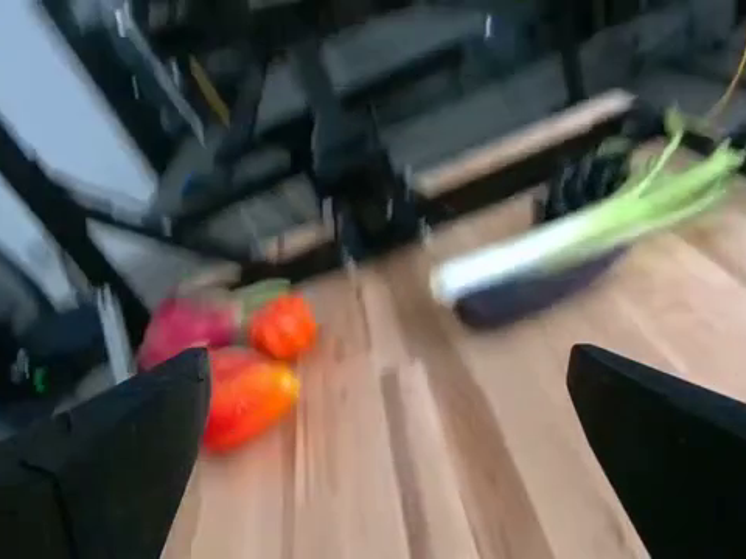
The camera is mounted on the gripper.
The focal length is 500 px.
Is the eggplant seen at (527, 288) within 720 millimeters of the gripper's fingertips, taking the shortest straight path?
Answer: yes
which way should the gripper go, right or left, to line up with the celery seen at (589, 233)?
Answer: right
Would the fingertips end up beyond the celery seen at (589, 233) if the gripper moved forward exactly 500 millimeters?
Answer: yes
